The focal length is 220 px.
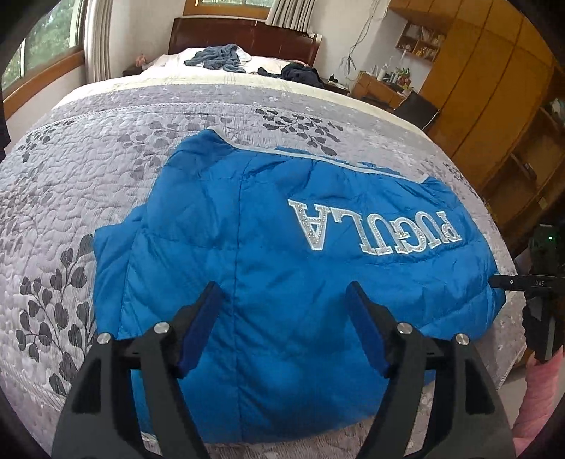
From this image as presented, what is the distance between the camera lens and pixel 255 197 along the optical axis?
0.172m

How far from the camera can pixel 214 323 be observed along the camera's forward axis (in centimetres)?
10.0

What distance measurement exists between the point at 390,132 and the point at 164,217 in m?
0.597

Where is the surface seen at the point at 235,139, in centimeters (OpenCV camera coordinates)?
(-7.5, -14.1, 30.2)

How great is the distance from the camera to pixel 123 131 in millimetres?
255

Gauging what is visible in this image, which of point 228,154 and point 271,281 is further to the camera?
point 228,154

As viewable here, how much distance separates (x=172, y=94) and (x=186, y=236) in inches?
16.51

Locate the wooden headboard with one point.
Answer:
[244, 35]

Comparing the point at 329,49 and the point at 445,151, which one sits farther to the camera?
the point at 329,49

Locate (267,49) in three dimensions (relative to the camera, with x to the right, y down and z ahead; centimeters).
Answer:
(-20.4, -218.5, 191.0)

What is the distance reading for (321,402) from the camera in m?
0.096

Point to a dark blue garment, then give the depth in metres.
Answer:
[217,58], 1.540 metres

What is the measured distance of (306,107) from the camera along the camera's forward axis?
0.449 metres

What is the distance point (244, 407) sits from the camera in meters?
0.089

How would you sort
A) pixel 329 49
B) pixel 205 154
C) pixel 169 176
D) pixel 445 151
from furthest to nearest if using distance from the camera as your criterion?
pixel 329 49
pixel 445 151
pixel 205 154
pixel 169 176

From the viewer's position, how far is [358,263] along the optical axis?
158 mm

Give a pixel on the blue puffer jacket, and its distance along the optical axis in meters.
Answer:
(283, 254), 0.146 meters

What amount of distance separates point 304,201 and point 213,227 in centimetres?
8.3

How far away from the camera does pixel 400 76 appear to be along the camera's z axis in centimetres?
215.1

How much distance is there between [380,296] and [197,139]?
8.31 inches
